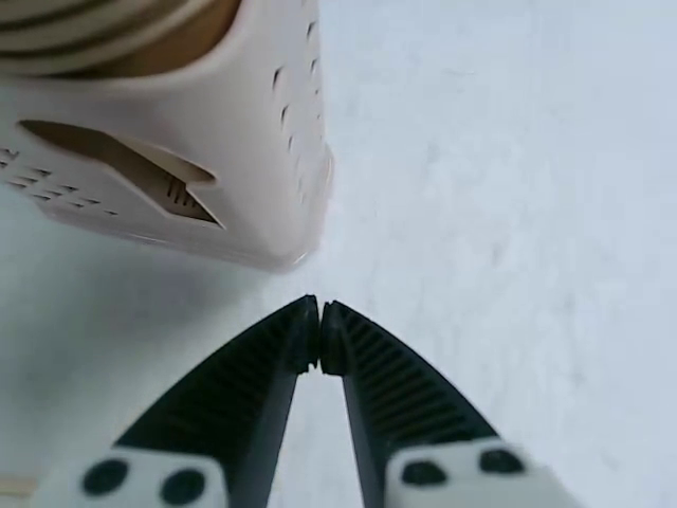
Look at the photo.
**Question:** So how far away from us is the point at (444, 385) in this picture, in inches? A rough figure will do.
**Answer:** Around 4 in

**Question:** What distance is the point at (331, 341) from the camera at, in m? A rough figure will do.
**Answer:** Around 0.13 m

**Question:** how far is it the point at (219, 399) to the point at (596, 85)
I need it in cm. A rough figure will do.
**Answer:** Around 25 cm

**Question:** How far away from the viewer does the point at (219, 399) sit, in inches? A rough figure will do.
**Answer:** Around 4 in

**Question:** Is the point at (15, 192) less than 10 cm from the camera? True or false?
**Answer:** False

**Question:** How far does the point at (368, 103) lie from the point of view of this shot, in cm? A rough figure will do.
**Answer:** Around 25 cm

